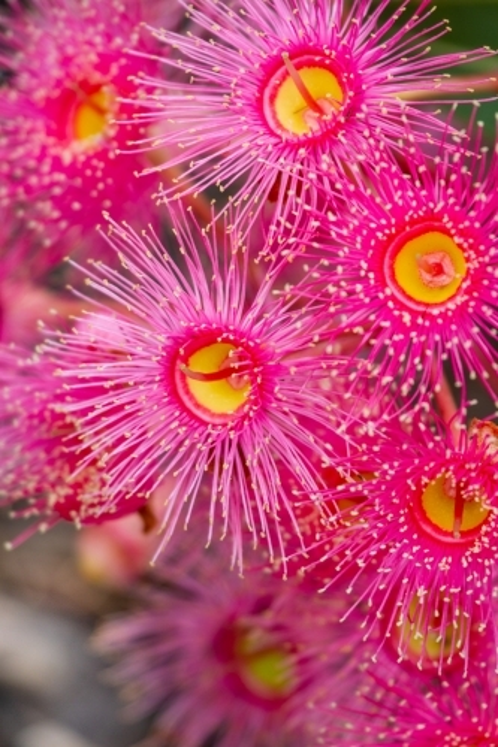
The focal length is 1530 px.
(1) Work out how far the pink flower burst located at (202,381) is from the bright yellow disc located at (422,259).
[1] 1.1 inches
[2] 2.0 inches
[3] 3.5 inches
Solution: 1
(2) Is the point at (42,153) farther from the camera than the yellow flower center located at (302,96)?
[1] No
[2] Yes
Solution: 2
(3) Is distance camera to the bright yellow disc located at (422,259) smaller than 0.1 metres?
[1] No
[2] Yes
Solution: 1
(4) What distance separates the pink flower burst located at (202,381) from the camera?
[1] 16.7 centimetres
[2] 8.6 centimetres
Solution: 1
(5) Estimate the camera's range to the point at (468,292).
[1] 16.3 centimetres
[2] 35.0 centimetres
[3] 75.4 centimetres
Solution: 1
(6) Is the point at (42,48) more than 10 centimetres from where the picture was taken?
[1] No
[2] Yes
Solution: 2
